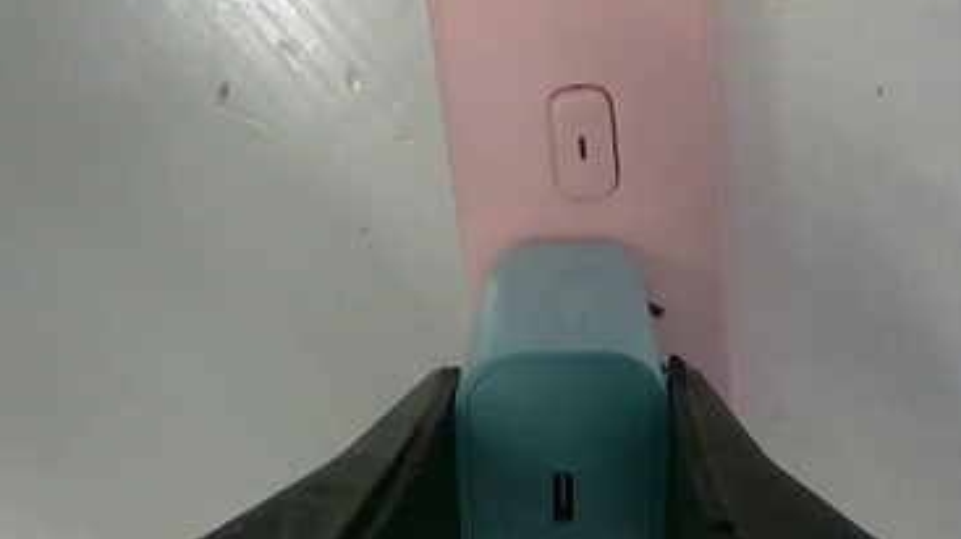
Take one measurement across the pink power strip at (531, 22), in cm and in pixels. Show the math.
Physical span ~ 4.3 cm
Endpoints: (434, 30), (708, 8)
Apparent span = sqrt((708 - 434)**2 + (30 - 8)**2) = 275 px
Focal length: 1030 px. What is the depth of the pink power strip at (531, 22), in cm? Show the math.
Distance from the camera = focal length * physical span / apparent span = 1030 * 4.3 / 275 = 16.1 cm
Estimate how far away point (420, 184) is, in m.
0.195
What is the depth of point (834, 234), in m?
0.200
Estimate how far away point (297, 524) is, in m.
0.089
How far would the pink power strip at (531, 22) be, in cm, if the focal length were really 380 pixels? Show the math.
Distance from the camera = focal length * physical span / apparent span = 380 * 4.3 / 275 = 5.9 cm
